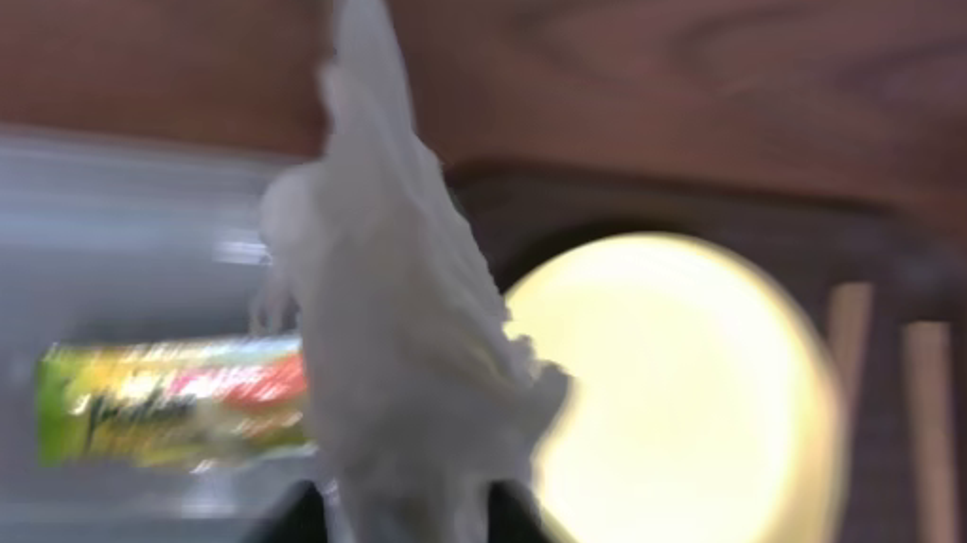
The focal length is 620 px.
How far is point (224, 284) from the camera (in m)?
0.275
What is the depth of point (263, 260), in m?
0.279
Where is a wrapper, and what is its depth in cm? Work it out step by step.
Position in the image: (190, 405)
Endpoints: (168, 343), (174, 464)
Apparent size = √((174 − 168)² + (464 − 343)²) = 121 px
Real size ≈ 5.2 cm
Distance = focal length × real size / apparent size = 620 × 5.2 / 121 = 26.6 cm
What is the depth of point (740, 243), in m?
0.314
